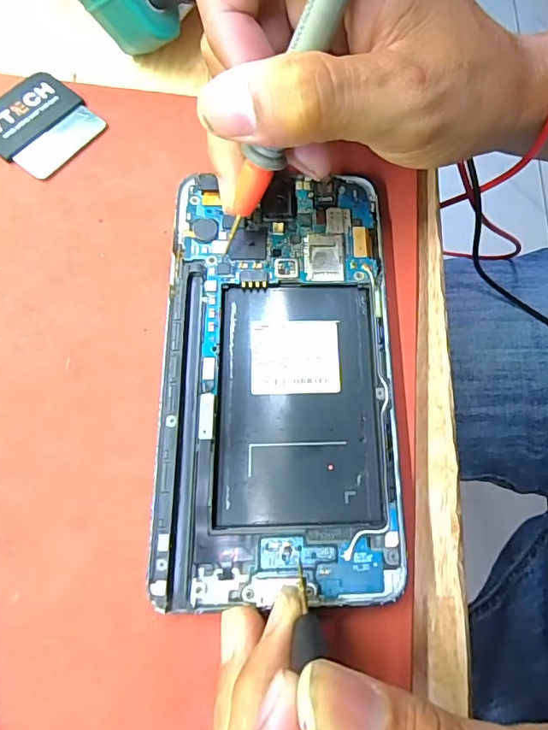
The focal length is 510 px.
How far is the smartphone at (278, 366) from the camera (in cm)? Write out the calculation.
Opposite edges: (275, 181), (275, 596)
Real size across the view ≈ 14.3 cm
Size in pixels = 596 - 181 = 415 px
Depth = focal length * real size / size in pixels = 510 * 14.3 / 415 = 17.6 cm
